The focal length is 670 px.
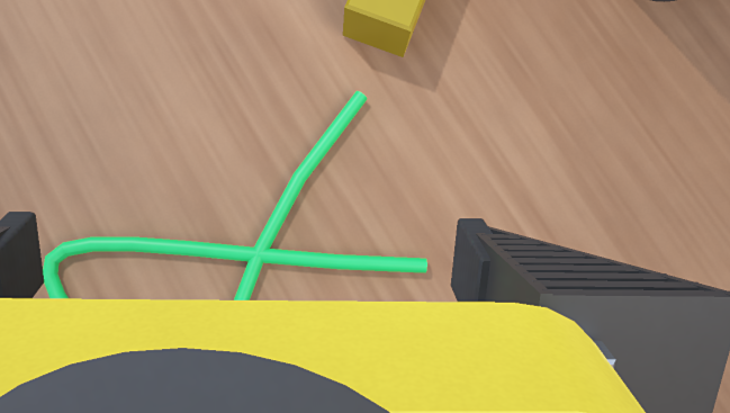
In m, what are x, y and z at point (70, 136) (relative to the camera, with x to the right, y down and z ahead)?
(-0.115, -0.027, 0.254)

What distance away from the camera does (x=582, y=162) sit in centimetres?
26.5

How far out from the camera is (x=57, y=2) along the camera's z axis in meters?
0.264

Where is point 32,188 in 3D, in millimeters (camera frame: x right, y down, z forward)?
(-127, -7, 249)

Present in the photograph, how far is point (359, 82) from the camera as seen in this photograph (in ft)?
0.870

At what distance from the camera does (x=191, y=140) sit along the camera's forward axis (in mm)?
257

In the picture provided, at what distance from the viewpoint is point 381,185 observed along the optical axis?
258 mm

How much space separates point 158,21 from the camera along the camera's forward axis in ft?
0.868

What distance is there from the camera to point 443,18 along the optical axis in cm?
27.2

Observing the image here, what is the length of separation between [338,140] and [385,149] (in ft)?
0.062

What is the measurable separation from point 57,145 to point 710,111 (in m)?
0.257

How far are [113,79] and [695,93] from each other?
0.232 meters

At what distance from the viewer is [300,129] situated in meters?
0.260

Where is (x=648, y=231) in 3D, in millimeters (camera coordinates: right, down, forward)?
(108, 9, 261)

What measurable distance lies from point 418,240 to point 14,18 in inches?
7.28

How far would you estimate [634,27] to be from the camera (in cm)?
27.7
